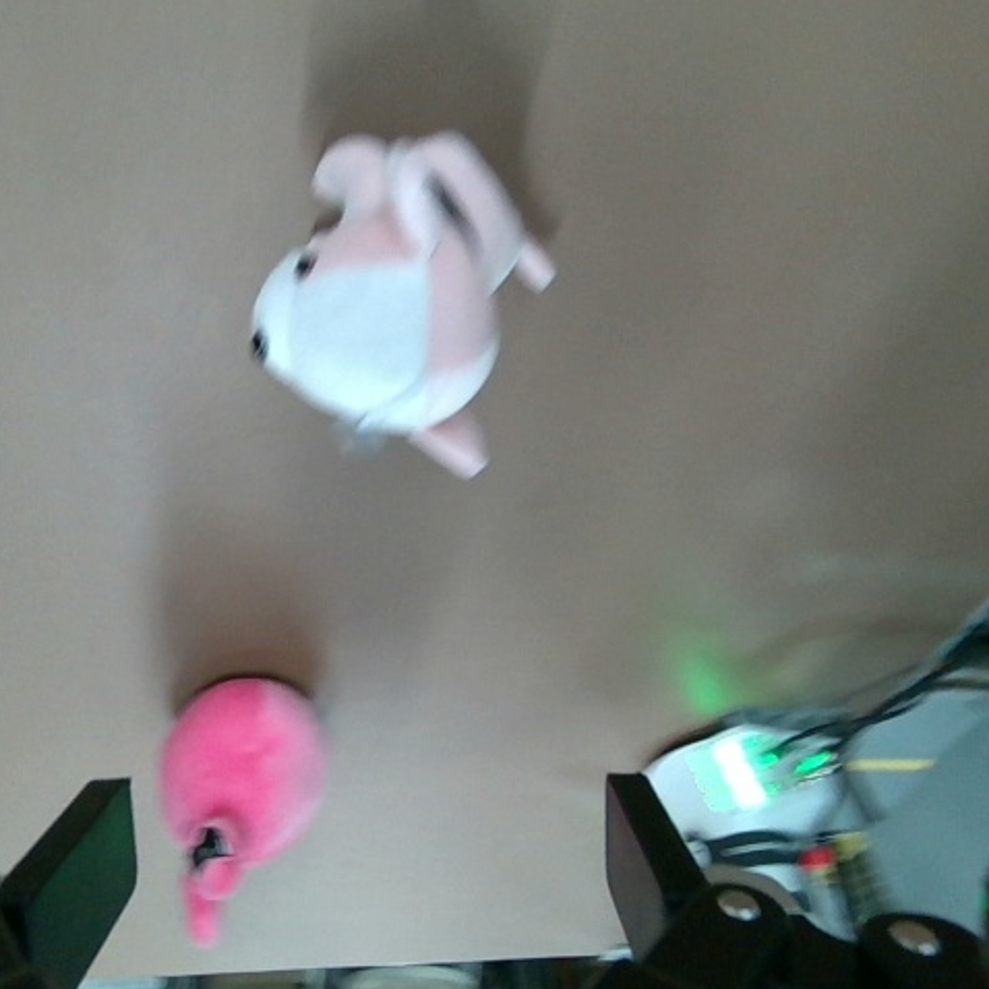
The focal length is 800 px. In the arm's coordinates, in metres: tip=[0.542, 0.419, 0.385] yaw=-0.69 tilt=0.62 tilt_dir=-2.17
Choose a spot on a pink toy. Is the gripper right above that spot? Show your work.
Pink toy: pixel (373, 321)
Where the gripper would land: (350, 248)
Error right in the image ~ 0.008 m
Error up in the image ~ -0.026 m
Image right, in the arm's axes = (cos(yaw), sin(yaw)) = (cos(-0.69), sin(-0.69)) = (0.771, -0.637)
Image up, in the arm's axes = (-sin(yaw), cos(yaw)) = (0.637, 0.771)
Move = error right * image right + error up * image up = 0.008 * (0.771, -0.637) + (-0.026) * (0.637, 0.771) = (-0.010, -0.025) m
Goal = tip + move = (0.542, 0.419) + (-0.010, -0.025) = (0.532, 0.394) m
Length of the move = sqrt((-0.010)**2 + (-0.025)**2) = 0.027 m
Lined up (within 0.02 m)? 0.027 >= 0.02, so no
